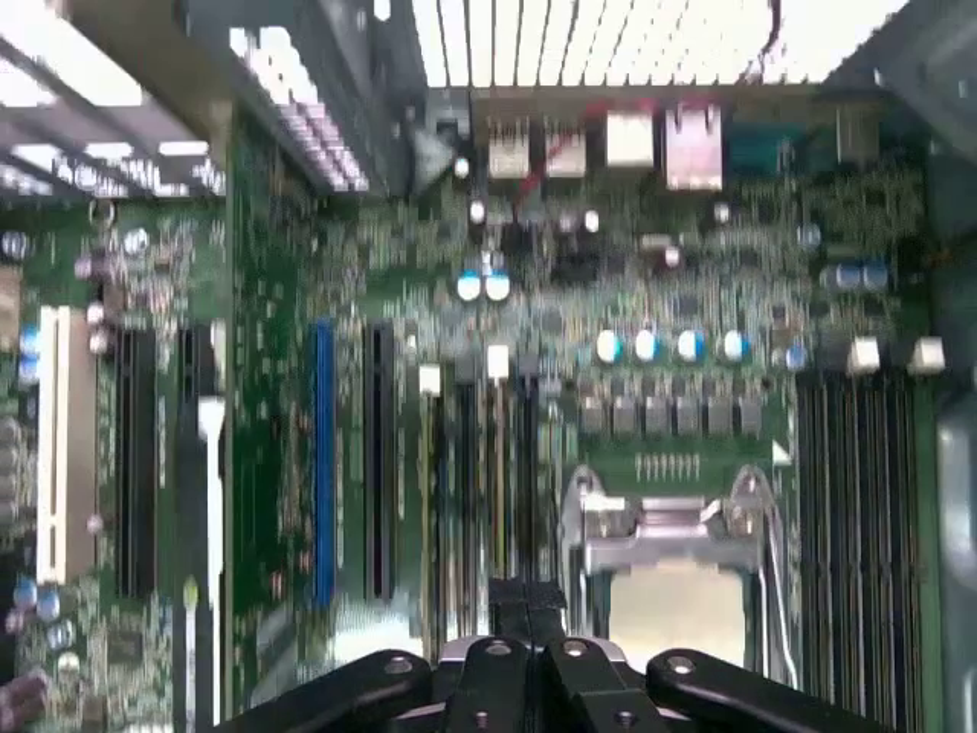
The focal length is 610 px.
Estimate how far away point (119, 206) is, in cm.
20.6
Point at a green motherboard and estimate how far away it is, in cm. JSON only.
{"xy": [275, 460], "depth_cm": 16.0}
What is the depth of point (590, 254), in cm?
20.5
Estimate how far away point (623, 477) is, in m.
0.20
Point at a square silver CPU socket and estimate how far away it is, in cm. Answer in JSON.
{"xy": [670, 570], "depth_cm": 19.4}
